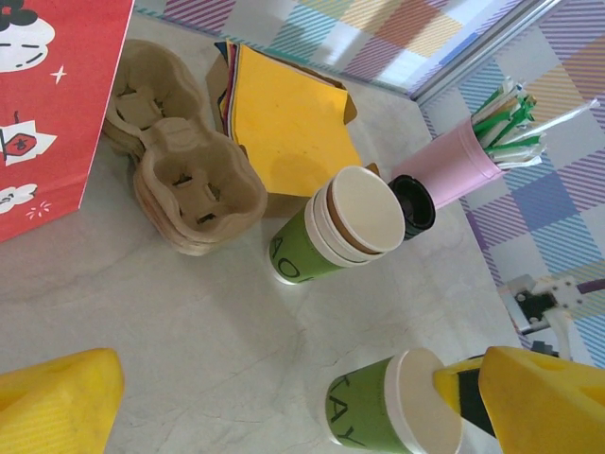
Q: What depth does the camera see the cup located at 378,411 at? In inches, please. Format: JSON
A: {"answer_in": 11.8}
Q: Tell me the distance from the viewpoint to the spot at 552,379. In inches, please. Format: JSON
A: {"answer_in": 2.8}
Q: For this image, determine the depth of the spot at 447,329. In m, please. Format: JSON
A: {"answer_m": 0.572}
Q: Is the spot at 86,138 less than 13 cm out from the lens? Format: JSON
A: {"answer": false}
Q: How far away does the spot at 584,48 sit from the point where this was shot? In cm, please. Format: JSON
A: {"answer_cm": 65.1}
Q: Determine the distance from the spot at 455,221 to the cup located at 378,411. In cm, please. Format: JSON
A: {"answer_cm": 51.2}
